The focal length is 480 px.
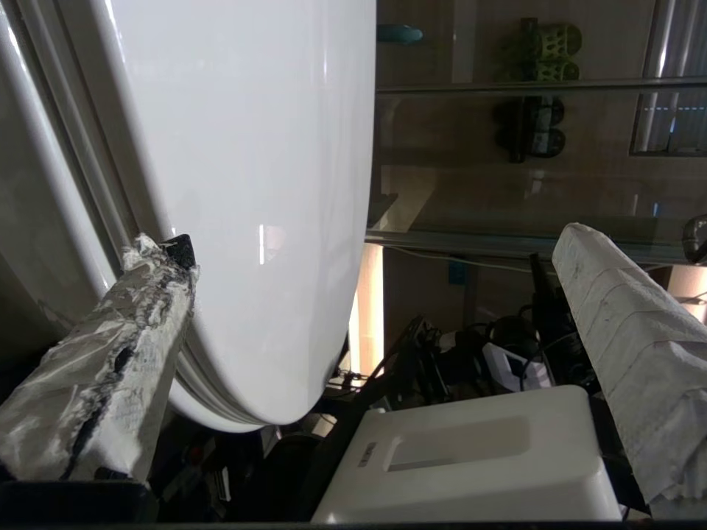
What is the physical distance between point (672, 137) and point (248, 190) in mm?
1399

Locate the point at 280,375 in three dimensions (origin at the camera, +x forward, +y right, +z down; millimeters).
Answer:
(341, -53, 79)

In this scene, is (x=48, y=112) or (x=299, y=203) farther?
(x=299, y=203)

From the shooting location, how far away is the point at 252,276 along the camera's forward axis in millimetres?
284

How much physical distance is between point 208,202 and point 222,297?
5.3 cm

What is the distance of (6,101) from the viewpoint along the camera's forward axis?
17.2 cm

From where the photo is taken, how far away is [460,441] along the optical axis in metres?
0.453

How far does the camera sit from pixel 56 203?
0.193 m

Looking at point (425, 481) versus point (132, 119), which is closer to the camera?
point (132, 119)

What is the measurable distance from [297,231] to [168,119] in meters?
0.156

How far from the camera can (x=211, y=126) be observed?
227 millimetres

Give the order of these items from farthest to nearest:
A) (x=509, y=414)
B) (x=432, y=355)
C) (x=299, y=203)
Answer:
(x=432, y=355) > (x=509, y=414) > (x=299, y=203)

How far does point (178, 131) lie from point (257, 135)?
0.072 meters

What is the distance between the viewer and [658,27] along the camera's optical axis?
4.050 feet

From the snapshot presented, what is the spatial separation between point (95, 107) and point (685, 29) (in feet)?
4.899

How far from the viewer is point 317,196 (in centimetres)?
37.1

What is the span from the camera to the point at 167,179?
200 mm

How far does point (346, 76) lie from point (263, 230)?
0.189 meters

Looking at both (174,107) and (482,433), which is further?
(482,433)

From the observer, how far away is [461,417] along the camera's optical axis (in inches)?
19.21

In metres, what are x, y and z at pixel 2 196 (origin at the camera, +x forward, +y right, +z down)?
(0.204, -0.156, -0.030)

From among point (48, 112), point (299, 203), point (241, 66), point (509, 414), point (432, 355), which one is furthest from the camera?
point (432, 355)

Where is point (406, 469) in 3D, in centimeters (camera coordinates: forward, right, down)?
(43.9, 4.8, 18.8)
